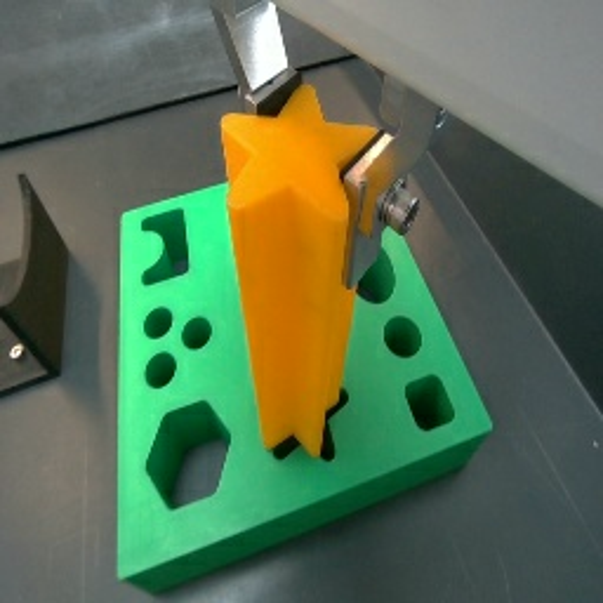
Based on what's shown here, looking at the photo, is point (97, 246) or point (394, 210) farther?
point (97, 246)

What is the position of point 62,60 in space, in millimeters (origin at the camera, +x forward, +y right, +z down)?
(466, -297, -232)

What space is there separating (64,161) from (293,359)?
428 millimetres

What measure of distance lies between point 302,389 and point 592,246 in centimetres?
23.4

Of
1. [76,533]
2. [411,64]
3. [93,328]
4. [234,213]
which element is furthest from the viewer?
[93,328]

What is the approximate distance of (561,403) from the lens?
283mm

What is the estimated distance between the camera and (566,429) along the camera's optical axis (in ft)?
0.90

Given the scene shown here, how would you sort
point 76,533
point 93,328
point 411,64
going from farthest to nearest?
point 93,328 → point 76,533 → point 411,64

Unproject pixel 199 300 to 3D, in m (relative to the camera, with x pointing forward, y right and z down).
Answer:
(0.281, -0.073, -0.001)

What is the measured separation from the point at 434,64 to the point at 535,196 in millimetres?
288

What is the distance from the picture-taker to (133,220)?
0.33 meters

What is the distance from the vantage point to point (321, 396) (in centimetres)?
17.5

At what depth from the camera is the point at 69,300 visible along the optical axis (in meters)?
0.35

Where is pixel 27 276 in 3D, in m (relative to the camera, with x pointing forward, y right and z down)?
(0.291, -0.214, -0.015)

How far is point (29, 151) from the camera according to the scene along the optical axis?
46.4cm

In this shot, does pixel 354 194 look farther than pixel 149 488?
No

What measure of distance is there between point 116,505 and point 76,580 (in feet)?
0.13

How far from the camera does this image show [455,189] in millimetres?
395

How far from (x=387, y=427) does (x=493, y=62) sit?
192 millimetres

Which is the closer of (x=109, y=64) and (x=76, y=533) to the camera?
(x=76, y=533)

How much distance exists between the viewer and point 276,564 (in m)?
0.24

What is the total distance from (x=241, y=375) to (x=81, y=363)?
0.539 feet

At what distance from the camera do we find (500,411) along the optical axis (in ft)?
0.93
